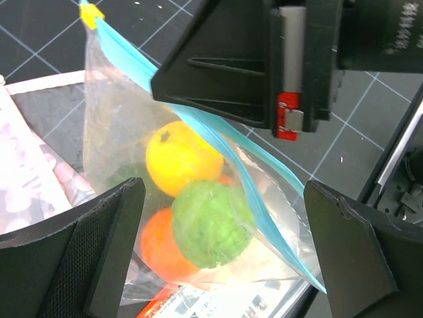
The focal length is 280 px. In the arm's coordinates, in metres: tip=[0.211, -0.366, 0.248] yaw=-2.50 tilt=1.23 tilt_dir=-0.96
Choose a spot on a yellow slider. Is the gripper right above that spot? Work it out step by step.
Yellow slider: pixel (90, 12)
Where the gripper would land: (210, 227)
Error right in the picture ≈ -0.084 m
Error up in the picture ≈ 0.106 m
Picture right, in the arm's axes = (cos(yaw), sin(yaw)) = (cos(-2.50), sin(-2.50)) = (-0.801, -0.598)
Picture up, in the arm's axes = (-sin(yaw), cos(yaw)) = (0.598, -0.801)
Move = error right · picture right + error up · picture up = -0.084 · (-0.801, -0.598) + 0.106 · (0.598, -0.801) = (0.131, -0.035) m
New position = tip + move = (0.211, -0.366) + (0.131, -0.035) = (0.342, -0.401) m
Distance to move = √(0.131² + (-0.035)²) = 0.136 m
Lined up (within 0.02 m)? 0.136 ≥ 0.02, so no
